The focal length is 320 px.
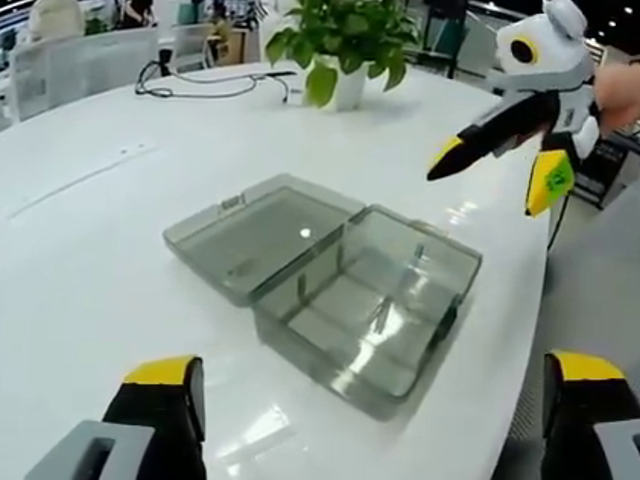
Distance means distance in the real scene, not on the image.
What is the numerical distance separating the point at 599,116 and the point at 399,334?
0.26 meters

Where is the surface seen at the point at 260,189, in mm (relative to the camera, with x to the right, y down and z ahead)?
(-64, -53, 334)

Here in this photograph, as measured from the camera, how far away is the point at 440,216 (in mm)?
376

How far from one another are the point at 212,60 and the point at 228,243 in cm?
316.5

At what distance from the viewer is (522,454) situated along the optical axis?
157mm

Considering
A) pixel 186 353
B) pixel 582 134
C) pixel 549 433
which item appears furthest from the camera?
pixel 186 353

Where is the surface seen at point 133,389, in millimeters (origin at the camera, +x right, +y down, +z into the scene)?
(-59, 46, 78)

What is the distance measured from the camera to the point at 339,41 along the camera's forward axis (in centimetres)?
56.1

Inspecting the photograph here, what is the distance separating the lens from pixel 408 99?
2.899 ft

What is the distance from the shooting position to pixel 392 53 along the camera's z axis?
22.58 inches

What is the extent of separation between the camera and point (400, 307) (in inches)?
10.14

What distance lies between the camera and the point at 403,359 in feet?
0.71

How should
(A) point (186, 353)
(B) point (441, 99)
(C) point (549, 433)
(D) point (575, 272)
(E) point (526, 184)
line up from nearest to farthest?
(C) point (549, 433)
(A) point (186, 353)
(D) point (575, 272)
(E) point (526, 184)
(B) point (441, 99)

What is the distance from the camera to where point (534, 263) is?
312 millimetres

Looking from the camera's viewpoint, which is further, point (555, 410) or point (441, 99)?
point (441, 99)

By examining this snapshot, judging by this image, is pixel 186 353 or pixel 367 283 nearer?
pixel 186 353

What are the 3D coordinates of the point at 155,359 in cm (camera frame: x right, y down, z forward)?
(-12.2, 8.7, 20.0)

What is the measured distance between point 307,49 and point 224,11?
485.3cm

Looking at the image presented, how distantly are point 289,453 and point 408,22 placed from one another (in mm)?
751

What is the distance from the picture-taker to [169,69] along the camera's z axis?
7.323 feet

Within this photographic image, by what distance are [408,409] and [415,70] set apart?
71.63 inches

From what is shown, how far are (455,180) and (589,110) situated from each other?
312mm

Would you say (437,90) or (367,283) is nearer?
(367,283)
